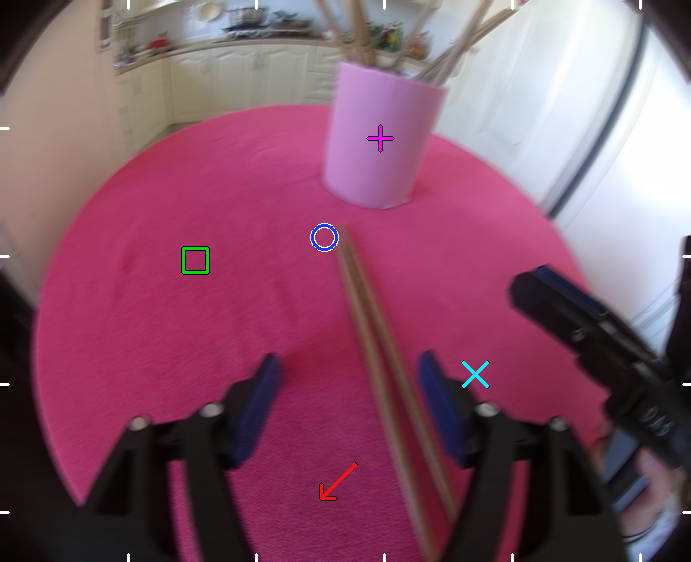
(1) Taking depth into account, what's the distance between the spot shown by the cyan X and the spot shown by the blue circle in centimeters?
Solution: about 13.3 cm
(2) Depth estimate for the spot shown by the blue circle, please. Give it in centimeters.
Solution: about 18.0 cm
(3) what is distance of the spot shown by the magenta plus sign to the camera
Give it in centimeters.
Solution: about 16.1 cm
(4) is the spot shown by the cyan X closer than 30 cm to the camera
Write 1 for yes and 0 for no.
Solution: 1
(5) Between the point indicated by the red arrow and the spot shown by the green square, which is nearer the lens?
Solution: the point indicated by the red arrow
